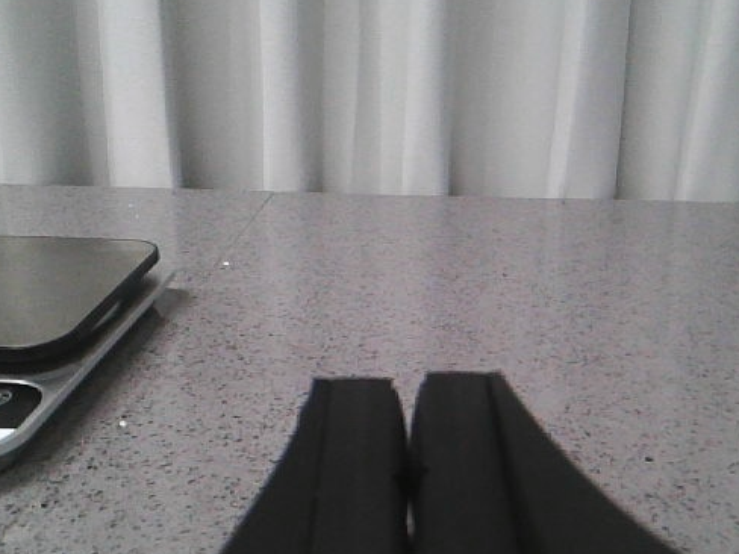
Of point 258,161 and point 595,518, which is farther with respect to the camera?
point 258,161

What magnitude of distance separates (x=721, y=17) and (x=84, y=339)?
594mm

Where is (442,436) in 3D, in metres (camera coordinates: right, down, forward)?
(0.009, 0.019, 0.092)

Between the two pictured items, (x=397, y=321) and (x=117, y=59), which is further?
(x=117, y=59)

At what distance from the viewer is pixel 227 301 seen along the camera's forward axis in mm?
470

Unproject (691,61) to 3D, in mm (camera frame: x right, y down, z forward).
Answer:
(297, -199, 674)

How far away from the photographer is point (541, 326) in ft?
1.449

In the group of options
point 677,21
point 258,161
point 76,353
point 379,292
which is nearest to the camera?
point 76,353

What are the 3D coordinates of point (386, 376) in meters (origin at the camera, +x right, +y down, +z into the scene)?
(0.009, 0.050, 0.383)

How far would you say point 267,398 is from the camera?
1.190 feet

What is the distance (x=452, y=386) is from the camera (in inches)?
4.05

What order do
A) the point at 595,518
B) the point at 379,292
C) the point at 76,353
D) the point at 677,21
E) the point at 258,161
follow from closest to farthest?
1. the point at 595,518
2. the point at 76,353
3. the point at 379,292
4. the point at 677,21
5. the point at 258,161

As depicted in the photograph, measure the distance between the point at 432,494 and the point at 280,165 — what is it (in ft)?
2.188

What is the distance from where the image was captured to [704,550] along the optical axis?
0.878 ft

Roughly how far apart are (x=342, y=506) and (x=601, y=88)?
672mm

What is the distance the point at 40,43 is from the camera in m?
0.710

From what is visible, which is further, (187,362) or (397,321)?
(397,321)

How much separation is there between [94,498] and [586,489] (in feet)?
0.844

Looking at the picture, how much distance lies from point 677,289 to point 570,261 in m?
0.080

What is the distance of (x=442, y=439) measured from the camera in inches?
3.59

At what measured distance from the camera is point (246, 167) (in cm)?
74.9

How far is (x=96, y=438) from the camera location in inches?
13.01

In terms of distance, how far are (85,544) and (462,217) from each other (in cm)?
44.9
